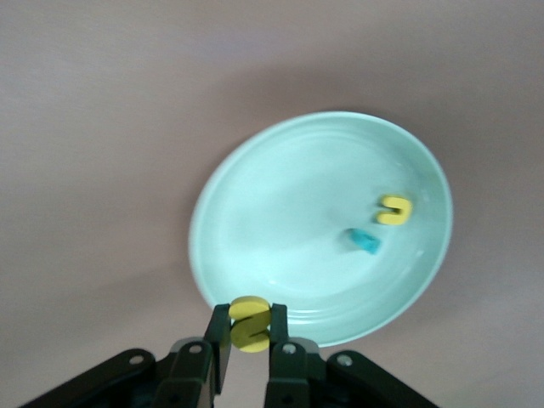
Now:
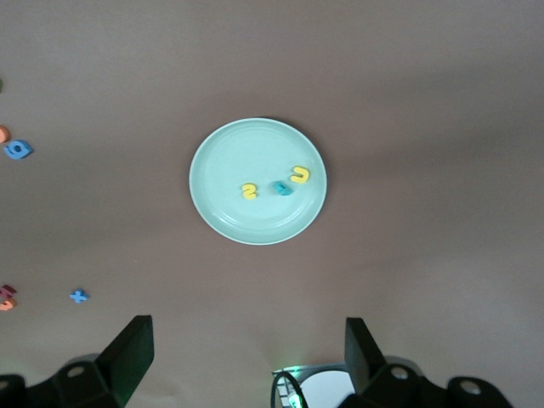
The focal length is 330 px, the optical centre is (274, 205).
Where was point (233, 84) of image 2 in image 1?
[254, 52]
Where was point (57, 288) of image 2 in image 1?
out of view
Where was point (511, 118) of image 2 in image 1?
out of view
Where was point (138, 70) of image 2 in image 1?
[45, 46]
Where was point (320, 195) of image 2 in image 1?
[436, 238]
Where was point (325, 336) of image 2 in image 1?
out of view
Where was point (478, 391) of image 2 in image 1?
on the gripper
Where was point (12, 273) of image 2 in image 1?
out of view
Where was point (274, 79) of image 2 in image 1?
[336, 31]
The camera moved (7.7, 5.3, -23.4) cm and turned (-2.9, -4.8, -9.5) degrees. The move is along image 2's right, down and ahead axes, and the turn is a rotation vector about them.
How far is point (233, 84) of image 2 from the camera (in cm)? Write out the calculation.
In image 1: (254, 52)
Lens distortion: small
Corrected for the turn = (254, 52) rotated by (2.9, 4.8, 9.5) degrees = (309, 32)
Disparity in x = 309 - 233 = 76 px
Pixels from centre = 309 - 274 = 35 px
Depth = (focal length * move right - pixels from centre * move ahead) / disparity = (330 * 7.7 - 35 * (-23.4)) / 76 = (2541 - (-819)) / 76 = 3360 / 76 = 44.2 cm
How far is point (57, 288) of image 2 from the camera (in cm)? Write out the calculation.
In image 1: out of view, so can't triangulate
Estimated depth: about 60.3 cm
